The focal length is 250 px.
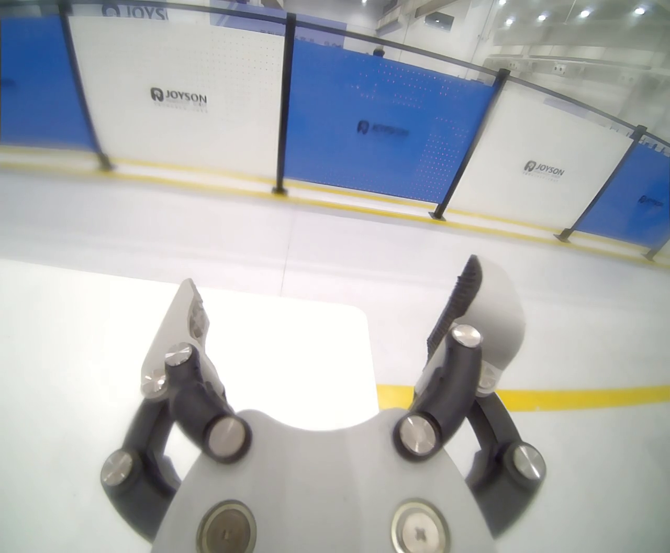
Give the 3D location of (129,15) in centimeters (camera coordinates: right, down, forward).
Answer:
(-125.6, -158.4, 139.7)

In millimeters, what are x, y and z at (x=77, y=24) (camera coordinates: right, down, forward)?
(-1643, -1588, 1394)

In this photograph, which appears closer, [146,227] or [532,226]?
[146,227]

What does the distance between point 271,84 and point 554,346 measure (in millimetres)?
2408

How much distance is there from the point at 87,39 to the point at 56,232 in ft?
4.300

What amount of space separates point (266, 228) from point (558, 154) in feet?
8.033

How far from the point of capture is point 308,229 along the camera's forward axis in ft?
5.823

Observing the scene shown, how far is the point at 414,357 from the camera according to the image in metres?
1.168

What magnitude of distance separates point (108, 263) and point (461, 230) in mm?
2448

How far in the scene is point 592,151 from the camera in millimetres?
1923

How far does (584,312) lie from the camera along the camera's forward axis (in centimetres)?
160.9

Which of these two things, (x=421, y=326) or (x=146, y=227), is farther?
(x=146, y=227)

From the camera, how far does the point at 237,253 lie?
1494mm

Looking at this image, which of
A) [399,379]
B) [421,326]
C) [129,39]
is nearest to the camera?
[399,379]

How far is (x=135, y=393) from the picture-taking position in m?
0.321

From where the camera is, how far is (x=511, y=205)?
7.494ft

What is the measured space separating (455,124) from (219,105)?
1.747m

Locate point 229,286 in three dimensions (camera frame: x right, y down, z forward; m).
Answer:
(-0.519, 0.095, 1.297)

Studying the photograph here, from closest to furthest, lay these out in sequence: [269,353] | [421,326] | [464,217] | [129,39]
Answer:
[269,353] → [421,326] → [129,39] → [464,217]

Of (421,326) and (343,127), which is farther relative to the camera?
(343,127)

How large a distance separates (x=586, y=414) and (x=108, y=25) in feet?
11.417

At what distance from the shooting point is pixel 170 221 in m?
1.616

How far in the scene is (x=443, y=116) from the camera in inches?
71.16
